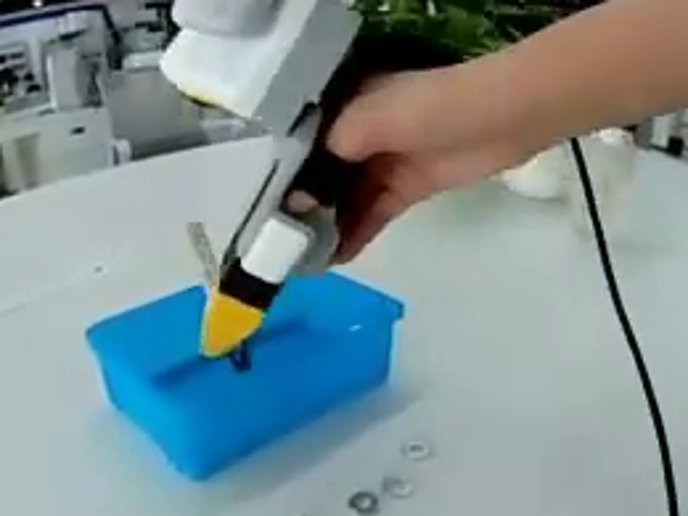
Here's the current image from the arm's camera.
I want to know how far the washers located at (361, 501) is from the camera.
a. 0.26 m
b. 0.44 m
a. 0.26 m
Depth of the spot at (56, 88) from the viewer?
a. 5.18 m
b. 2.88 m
b. 2.88 m
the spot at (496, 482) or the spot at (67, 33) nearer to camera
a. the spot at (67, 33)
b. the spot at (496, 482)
b. the spot at (496, 482)
